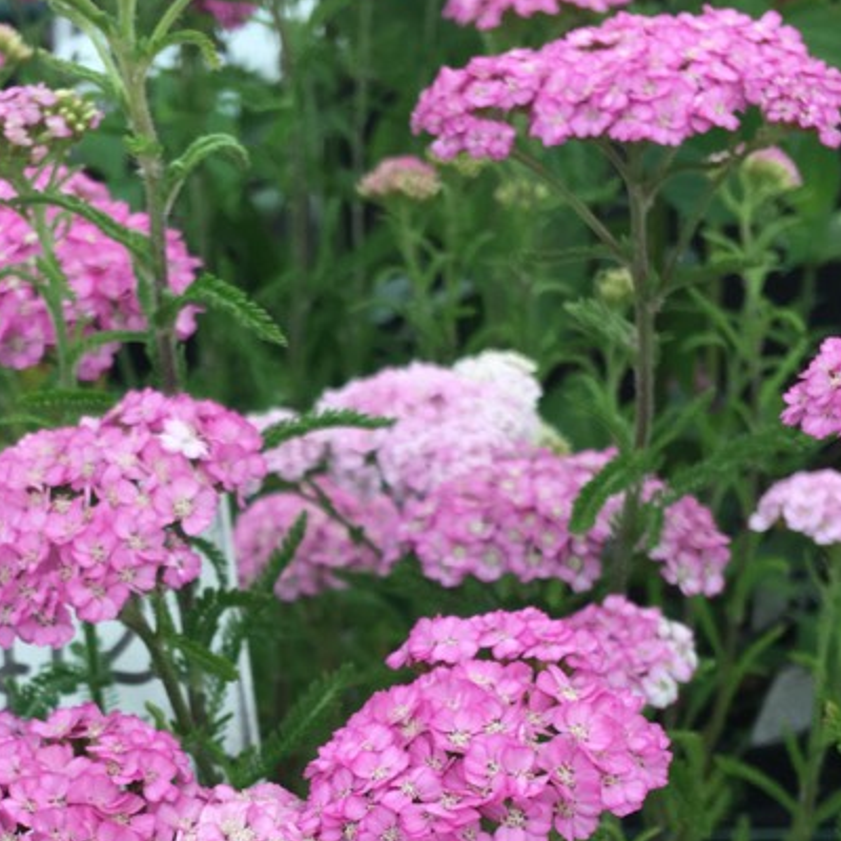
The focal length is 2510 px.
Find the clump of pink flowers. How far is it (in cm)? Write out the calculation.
Pixel: (636, 85)
Opposite edges: (417, 106), (833, 68)
Size in pixels = sqrt((833 - 417)^2 + (106 - 68)^2) = 418 px
Physical size: about 7.8 cm
Depth = focal length * physical size / size in pixels = 2510 * 7.8 / 418 = 46.8 cm
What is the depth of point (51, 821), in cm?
40.9
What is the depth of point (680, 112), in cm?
45.8
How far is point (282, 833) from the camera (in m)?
0.401
